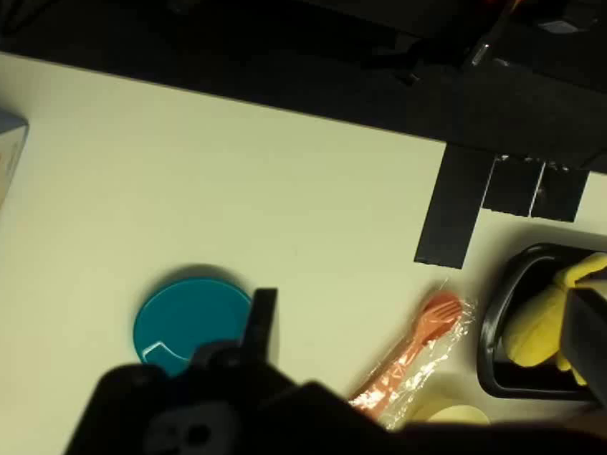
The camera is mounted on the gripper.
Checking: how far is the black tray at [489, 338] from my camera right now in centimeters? 47.1
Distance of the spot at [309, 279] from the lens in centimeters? 44.4
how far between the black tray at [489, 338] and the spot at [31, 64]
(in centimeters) 42.2
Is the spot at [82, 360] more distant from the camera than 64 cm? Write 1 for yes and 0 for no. 0
